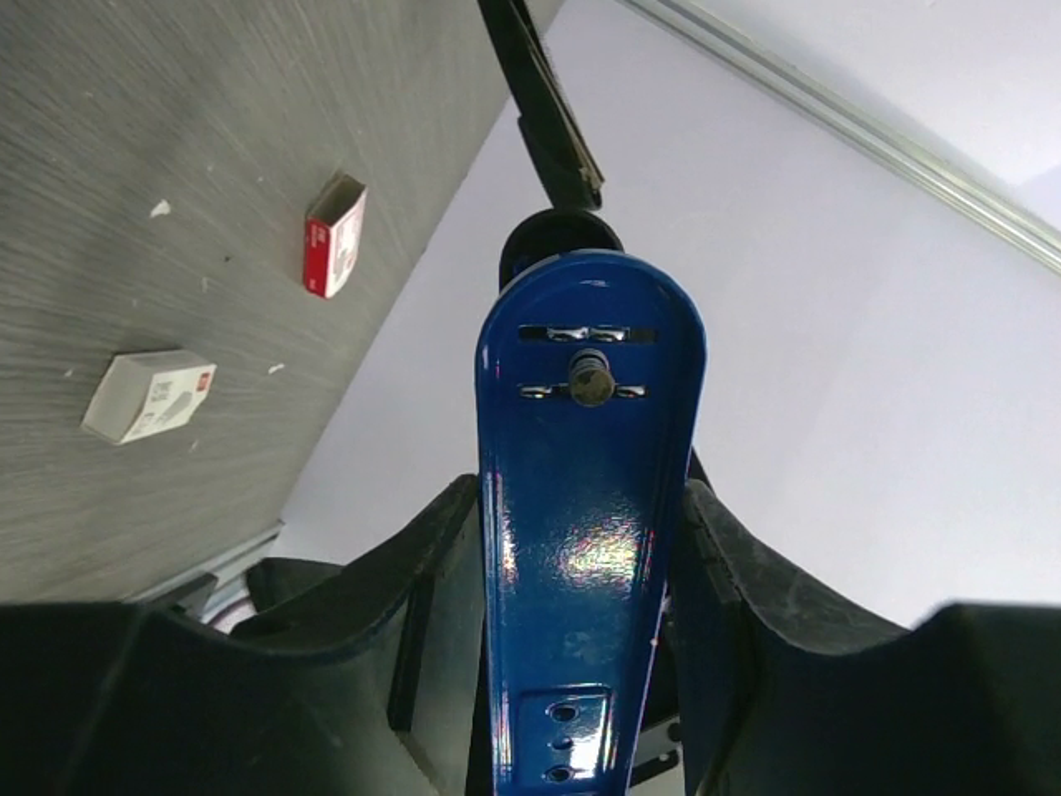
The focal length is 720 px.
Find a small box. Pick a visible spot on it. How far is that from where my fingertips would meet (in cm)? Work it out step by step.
Where the fingertips would meet: at (572, 488), depth ≈ 14.9 cm
Small box: at (153, 390), depth ≈ 26.6 cm
Ahead = object depth - fingertip depth = 26.6 - 14.9 = 11.7 cm
Right of the fingertips ≈ -15.9 cm
Down from the fingertips ≈ -2.2 cm
Distance = √(ahead² + right² + down²) = √(11.7² + (-15.9)² + (-2.2)²) = 19.9 cm
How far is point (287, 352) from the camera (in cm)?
47.0
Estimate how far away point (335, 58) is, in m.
0.315
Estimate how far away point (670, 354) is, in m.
0.113
